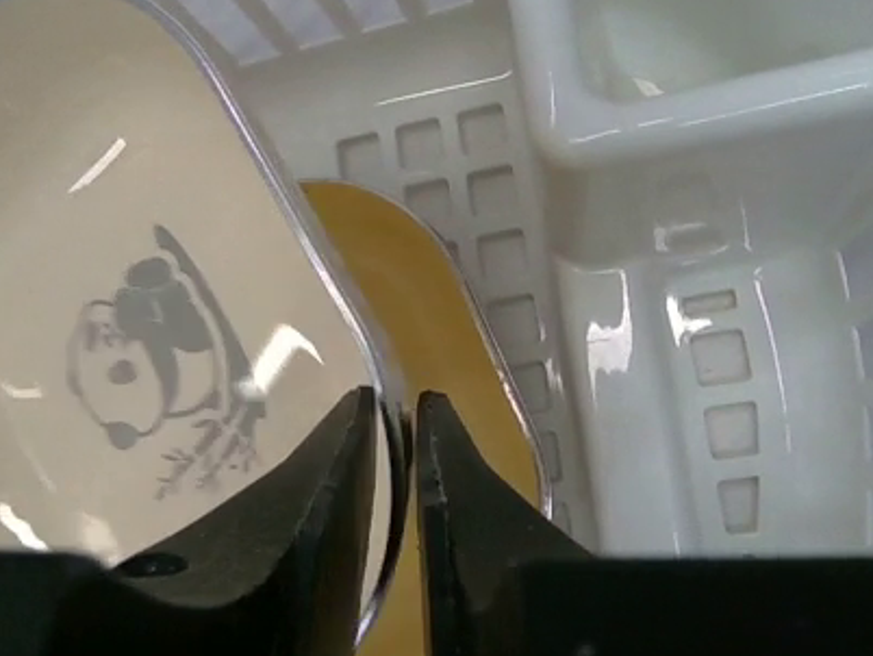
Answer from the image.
The estimated depth of the white plastic bin at x=687, y=51 from the camera is 246 mm.
To bring the tool in line with the white plastic bin at x=687, y=51, nudge it right.
In the pointing direction, the distance still to close between the jaws and the yellow plate at x=413, y=289 is 67 mm.
